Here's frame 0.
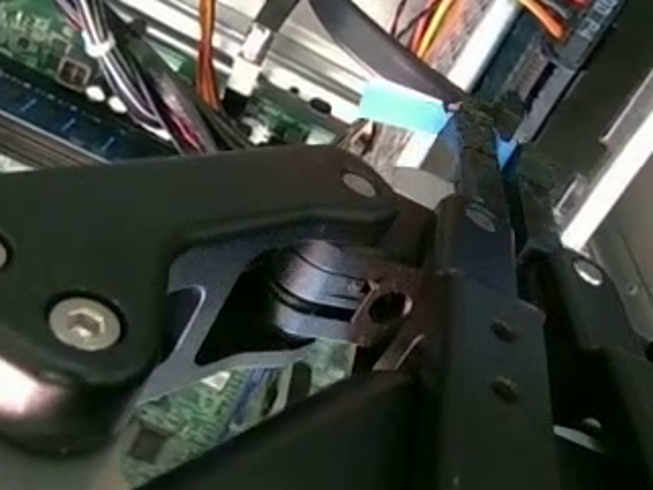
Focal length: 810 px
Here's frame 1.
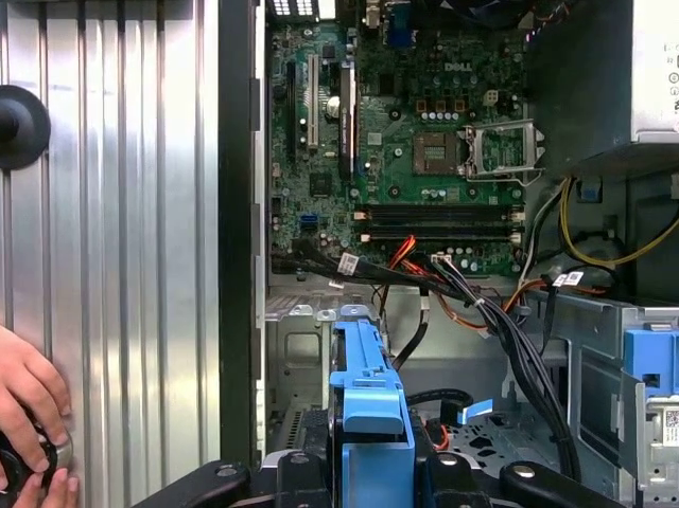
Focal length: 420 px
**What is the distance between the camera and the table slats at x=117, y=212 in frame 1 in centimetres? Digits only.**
42.4

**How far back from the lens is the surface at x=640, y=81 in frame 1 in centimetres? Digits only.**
26.6

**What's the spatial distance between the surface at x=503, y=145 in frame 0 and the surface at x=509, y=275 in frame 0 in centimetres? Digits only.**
5.3

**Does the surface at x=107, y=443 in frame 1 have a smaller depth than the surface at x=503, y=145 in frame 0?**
nope

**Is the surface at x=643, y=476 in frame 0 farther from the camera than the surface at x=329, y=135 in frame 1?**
nope

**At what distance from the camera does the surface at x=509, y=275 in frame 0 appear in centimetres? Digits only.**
10.5

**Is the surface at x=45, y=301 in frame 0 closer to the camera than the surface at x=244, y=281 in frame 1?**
yep

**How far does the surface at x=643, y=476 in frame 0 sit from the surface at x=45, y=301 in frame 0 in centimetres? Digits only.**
5.9

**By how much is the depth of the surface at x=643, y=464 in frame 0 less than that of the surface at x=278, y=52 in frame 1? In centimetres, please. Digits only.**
32.5

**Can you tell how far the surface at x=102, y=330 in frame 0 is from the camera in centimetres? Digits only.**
7.4

